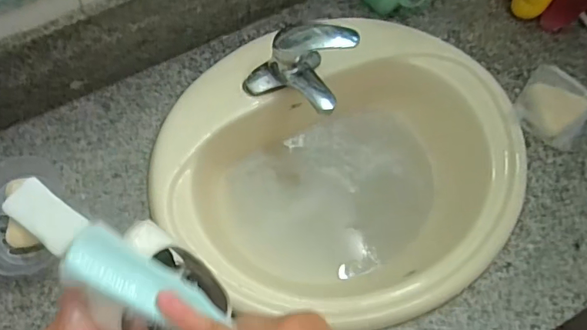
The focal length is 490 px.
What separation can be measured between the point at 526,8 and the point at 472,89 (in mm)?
156

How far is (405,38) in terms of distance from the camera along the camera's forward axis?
2.645ft

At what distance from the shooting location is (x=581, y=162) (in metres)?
0.754

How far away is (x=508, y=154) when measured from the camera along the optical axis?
736mm

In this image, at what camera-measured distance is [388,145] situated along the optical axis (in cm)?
80.7

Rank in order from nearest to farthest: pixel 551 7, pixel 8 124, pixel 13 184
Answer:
pixel 13 184 < pixel 8 124 < pixel 551 7

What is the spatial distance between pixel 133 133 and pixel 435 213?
445 mm

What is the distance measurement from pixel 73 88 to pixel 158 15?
15.9 cm

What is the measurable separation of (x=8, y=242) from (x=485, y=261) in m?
0.601

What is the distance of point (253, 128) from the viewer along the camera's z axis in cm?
73.7

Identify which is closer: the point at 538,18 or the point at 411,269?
the point at 411,269

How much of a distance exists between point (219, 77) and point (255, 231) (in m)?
0.240

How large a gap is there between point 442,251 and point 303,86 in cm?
28.7

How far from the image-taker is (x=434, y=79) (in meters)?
0.790

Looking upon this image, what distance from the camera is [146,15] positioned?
2.102ft

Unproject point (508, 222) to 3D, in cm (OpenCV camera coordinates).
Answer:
(27.1, 7.7, 68.8)

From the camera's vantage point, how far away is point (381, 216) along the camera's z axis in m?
0.783

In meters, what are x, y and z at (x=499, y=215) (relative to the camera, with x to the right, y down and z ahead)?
(0.261, 0.068, 0.690)

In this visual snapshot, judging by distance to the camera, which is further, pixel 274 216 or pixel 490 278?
pixel 274 216

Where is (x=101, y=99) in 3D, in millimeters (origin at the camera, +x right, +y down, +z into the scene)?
(-284, -97, 697)

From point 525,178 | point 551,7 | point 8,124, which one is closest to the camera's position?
point 8,124

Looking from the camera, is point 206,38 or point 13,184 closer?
point 13,184

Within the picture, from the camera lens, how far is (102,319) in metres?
0.322
